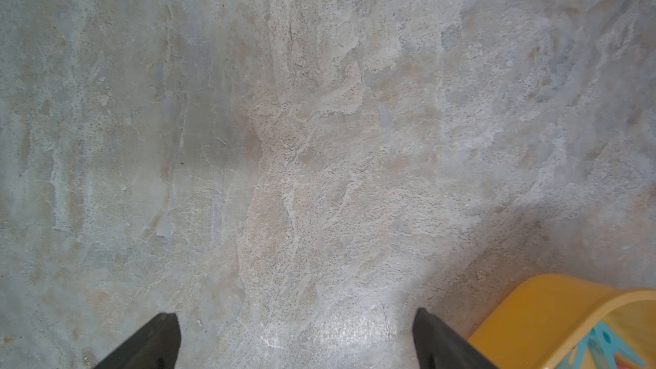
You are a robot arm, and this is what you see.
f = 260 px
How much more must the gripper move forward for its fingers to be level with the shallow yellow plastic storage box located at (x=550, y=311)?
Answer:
4.8 cm
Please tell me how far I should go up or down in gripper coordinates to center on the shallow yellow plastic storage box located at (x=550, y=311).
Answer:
6.1 cm down
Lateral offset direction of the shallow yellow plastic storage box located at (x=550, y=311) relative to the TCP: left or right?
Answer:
right
